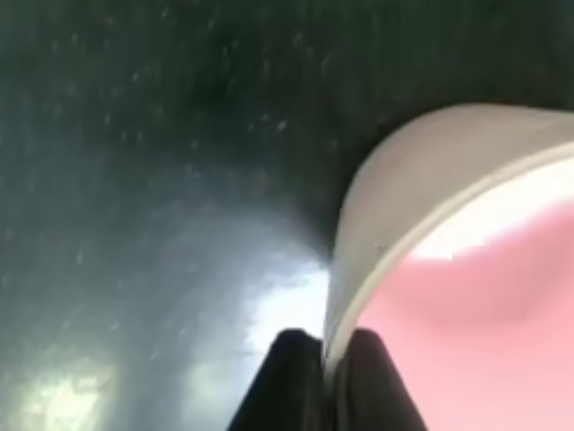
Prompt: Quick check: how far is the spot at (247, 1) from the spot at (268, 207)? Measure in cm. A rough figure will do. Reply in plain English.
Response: The segment joining the spot at (247, 1) and the spot at (268, 207) has a length of 5 centimeters.

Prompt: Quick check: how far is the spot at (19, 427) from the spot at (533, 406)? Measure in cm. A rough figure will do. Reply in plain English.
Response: The segment joining the spot at (19, 427) and the spot at (533, 406) has a length of 12 centimeters.

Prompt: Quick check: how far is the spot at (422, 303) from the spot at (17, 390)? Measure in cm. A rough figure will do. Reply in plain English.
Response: The segment joining the spot at (422, 303) and the spot at (17, 390) has a length of 10 centimeters.

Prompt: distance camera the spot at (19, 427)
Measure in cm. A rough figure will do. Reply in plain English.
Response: The spot at (19, 427) sits 19 centimeters from the camera.

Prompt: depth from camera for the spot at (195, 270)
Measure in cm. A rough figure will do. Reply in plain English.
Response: In this image, the depth of the spot at (195, 270) is roughly 18 centimeters.

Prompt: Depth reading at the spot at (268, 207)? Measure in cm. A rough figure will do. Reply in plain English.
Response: In camera coordinates, the spot at (268, 207) has a depth of 18 centimeters.

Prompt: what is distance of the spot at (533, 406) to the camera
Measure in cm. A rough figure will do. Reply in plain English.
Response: The spot at (533, 406) sits 14 centimeters from the camera.

